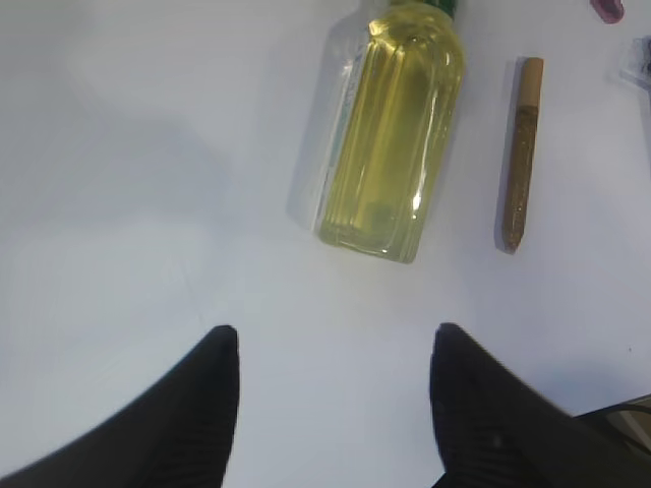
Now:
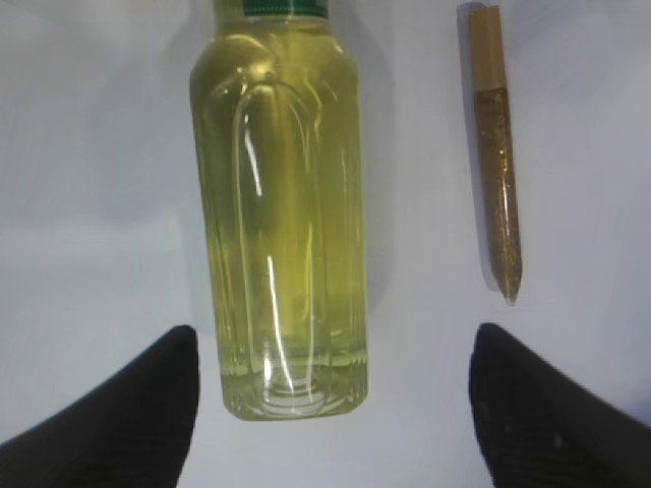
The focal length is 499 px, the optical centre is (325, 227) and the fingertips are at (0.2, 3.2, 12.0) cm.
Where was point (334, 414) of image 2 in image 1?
[390, 259]
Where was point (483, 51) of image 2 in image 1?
[530, 82]
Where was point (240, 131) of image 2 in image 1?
[391, 67]
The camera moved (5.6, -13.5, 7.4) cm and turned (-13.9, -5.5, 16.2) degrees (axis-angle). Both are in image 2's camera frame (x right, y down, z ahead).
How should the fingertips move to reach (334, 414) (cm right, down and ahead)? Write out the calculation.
Same point in image 1: (390, 259)
Lens distortion: small
Without the rotation = (390, 259) rotated by (13.9, 5.5, -16.2) degrees = (430, 111)
Parallax in y = 111 - 414 = -303 px
Pixels from centre = 111 - 227 = -116 px
Depth = (focal length * move down - pixels from centre * move ahead) / parallax = (499 * (-13.5) - (-116) * 7.4) / (-303) = (-6736.5 - (-858.4)) / (-303) = -5878.1 / (-303) = 19.4 cm
Right of the camera = (x - centre x) * depth / focal length = (334 - 325) * 19.4 / 499 = 0.3 cm
Down from the camera = (y - centre y) * depth / focal length = (414 - 227) * 19.4 / 499 = 7.3 cm
Offset = (right, down, depth) - fingertips = (0.3, 7.3, 19.4) - (0.2, 3.2, 12.0) = (0.1, 4.1, 7.4) cm
If I closed now, would that point be between the fingertips? no
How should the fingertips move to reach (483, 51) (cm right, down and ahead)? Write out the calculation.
Same point in image 1: (530, 82)
Lens distortion: small
Without the rotation = (530, 82) rotated by (13.9, 5.5, -16.2) degrees = (542, -143)
Parallax in y = -143 - 51 = -194 px
Pixels from centre = -143 - 227 = -370 px
Depth = (focal length * move down - pixels from centre * move ahead) / parallax = (499 * (-13.5) - (-370) * 7.4) / (-194) = (-6736.5 - (-2738)) / (-194) = -3998.5 / (-194) = 20.6 cm
Right of the camera = (x - centre x) * depth / focal length = (483 - 325) * 20.6 / 499 = 6.5 cm
Down from the camera = (y - centre y) * depth / focal length = (51 - 227) * 20.6 / 499 = -7.3 cm
Offset = (right, down, depth) - fingertips = (6.5, -7.3, 20.6) - (0.2, 3.2, 12.0) = (6.3, -10.5, 8.6) cm
If I closed now, would that point be between the fingertips? no
